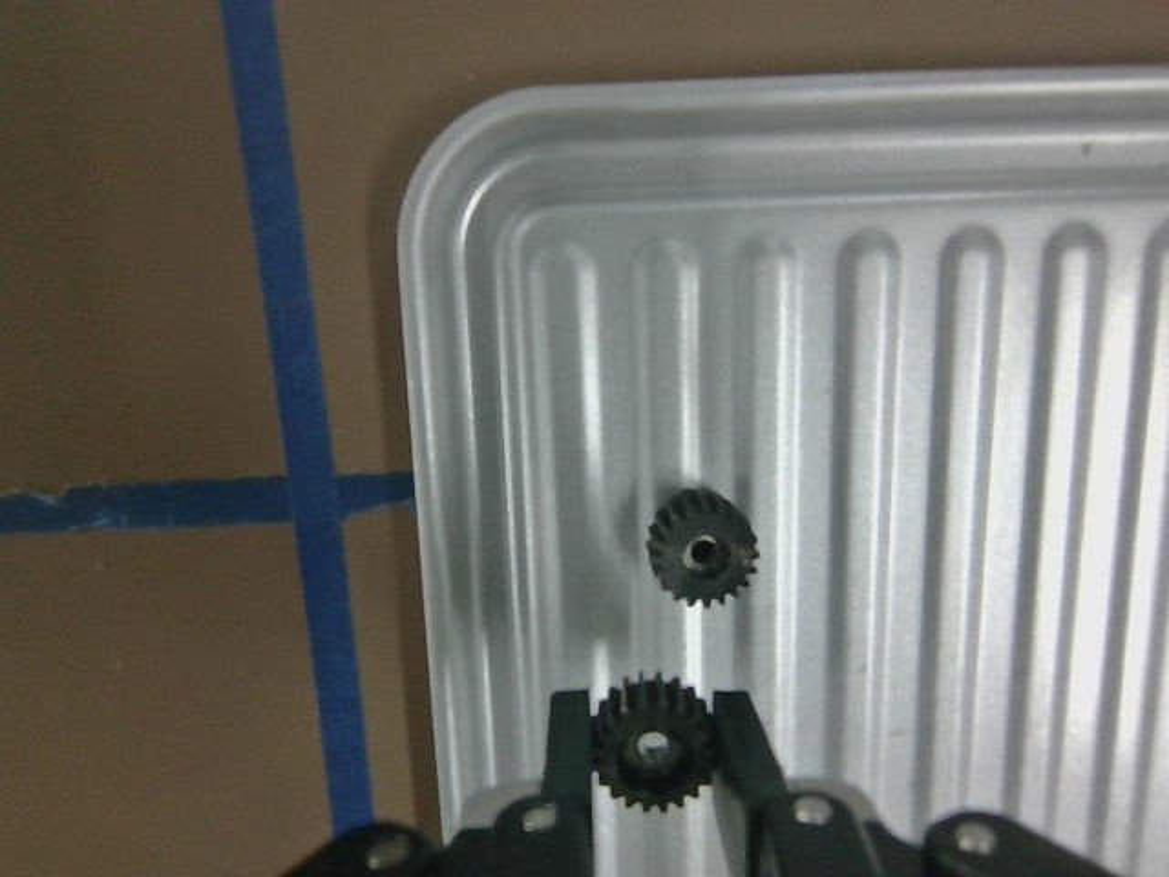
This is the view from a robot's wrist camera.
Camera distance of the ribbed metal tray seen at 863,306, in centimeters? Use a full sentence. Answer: From where the picture was taken, the ribbed metal tray seen at 863,306 is about 16.9 cm away.
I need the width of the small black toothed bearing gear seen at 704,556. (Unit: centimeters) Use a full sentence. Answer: For the small black toothed bearing gear seen at 704,556, the width is 2.2 cm.
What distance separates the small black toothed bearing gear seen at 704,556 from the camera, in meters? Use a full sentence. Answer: Relative to the camera, the small black toothed bearing gear seen at 704,556 sits at a depth of 0.172 m.
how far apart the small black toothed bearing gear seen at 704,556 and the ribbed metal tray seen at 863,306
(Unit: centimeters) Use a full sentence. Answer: From the small black toothed bearing gear seen at 704,556 to the ribbed metal tray seen at 863,306 it is 5.9 cm.
